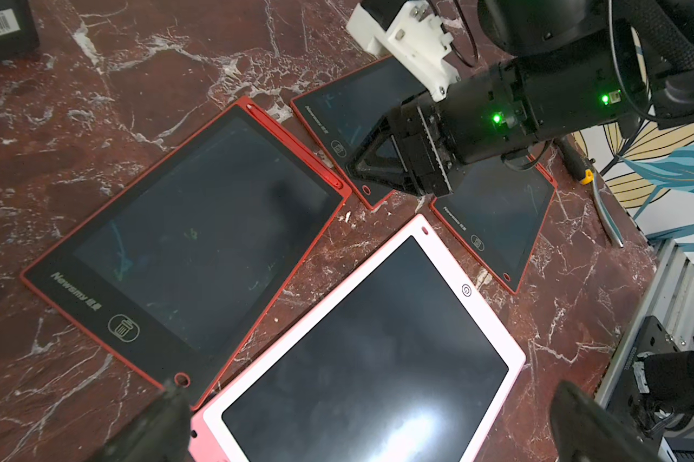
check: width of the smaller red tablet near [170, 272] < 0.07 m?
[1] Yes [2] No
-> [2]
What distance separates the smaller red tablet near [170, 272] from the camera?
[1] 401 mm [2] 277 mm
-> [2]
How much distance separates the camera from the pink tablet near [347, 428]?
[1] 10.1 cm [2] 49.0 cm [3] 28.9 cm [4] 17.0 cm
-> [3]
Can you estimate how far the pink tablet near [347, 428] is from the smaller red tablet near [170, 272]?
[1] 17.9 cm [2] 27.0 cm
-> [1]
